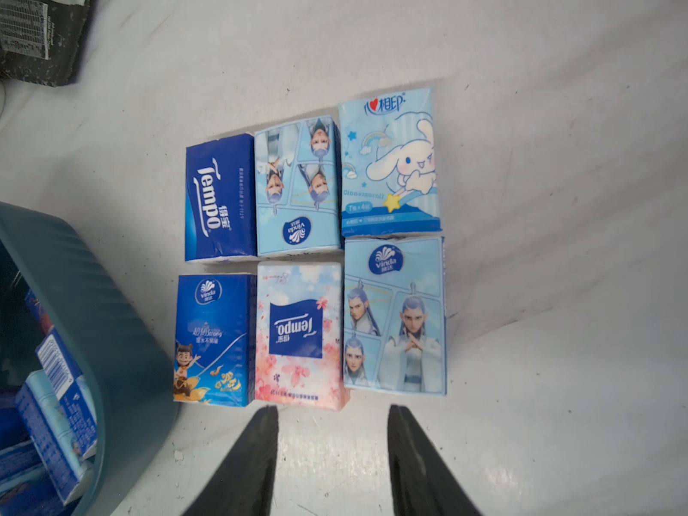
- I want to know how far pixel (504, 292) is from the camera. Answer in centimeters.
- 16.0 cm.
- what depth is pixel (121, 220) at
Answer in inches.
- 9.3 in.
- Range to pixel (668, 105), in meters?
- 0.149 m.
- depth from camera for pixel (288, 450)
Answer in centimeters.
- 18.4 cm.
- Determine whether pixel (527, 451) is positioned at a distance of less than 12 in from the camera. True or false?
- True.
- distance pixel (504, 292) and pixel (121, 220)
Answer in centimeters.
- 29.0 cm.
